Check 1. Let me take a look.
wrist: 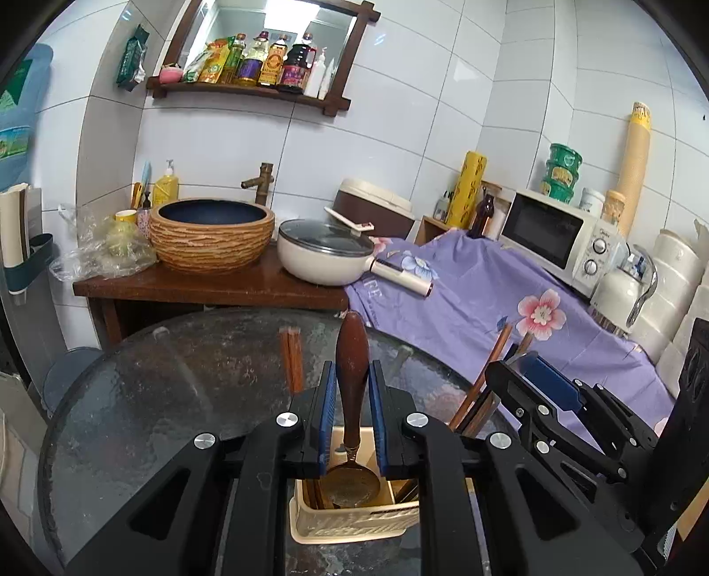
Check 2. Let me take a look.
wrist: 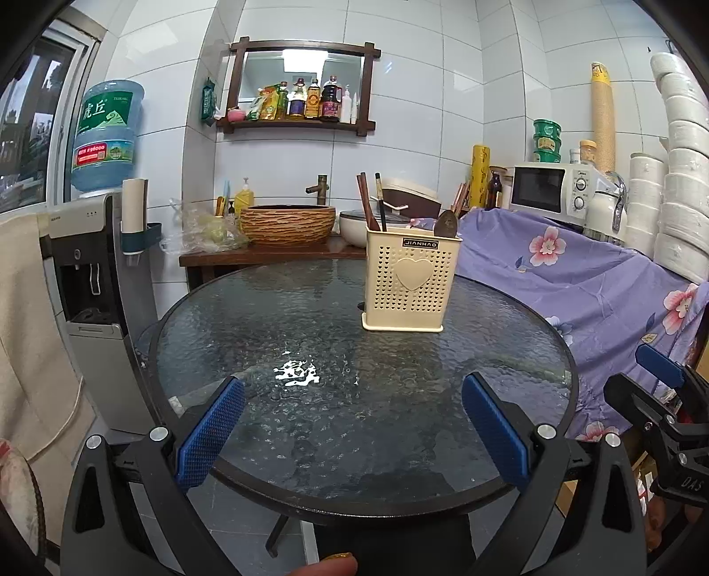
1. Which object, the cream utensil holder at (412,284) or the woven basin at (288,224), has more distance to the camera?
That would be the woven basin.
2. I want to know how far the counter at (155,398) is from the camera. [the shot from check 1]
Estimated at 12 inches.
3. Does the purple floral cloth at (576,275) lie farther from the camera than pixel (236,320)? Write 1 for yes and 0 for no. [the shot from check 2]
1
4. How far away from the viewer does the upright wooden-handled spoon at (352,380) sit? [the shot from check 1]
I'd say 5 inches.
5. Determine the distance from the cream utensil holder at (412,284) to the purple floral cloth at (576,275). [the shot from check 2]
They're about 26 inches apart.
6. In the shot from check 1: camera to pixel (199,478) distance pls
Somewhere near 2 inches.
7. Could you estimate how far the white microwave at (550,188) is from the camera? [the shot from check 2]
Depth: 33 inches.
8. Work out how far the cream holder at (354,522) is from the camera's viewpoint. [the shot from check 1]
Looks like 6 inches.
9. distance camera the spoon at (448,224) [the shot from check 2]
15 inches or so.
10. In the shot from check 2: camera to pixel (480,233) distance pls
44 inches.
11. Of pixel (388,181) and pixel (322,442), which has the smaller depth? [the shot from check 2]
Pixel (322,442), by the look of it.
